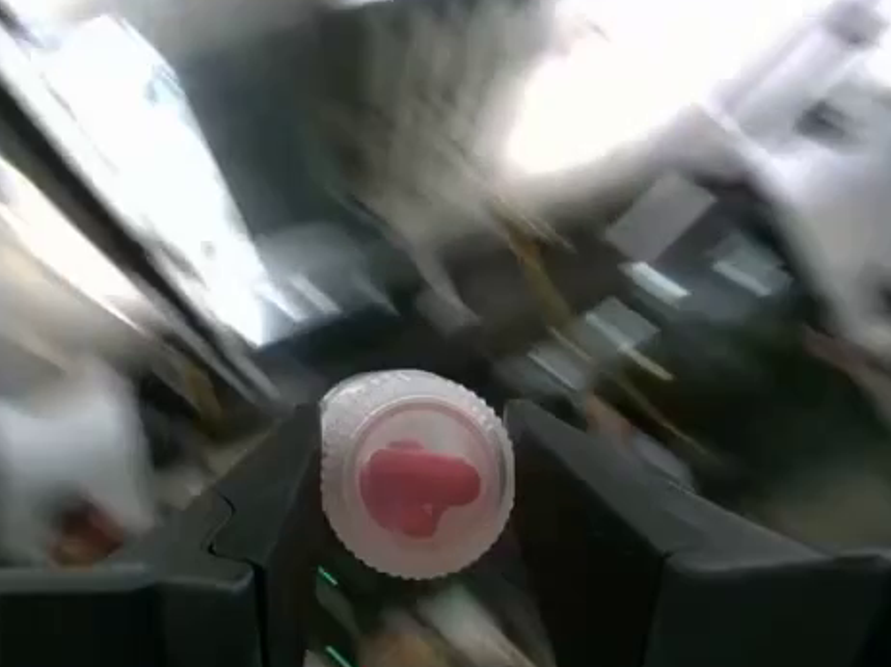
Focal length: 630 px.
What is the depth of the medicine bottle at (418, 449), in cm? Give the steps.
Physical size ~ 3.1 cm
Opposite edges: (418, 373), (418, 577)
Size in the image = 577 - 373 = 204 px
Depth = focal length * physical size / size in the image = 630 * 3.1 / 204 = 9.6 cm
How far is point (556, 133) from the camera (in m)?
2.40
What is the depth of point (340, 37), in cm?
218.0
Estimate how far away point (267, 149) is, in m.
2.27
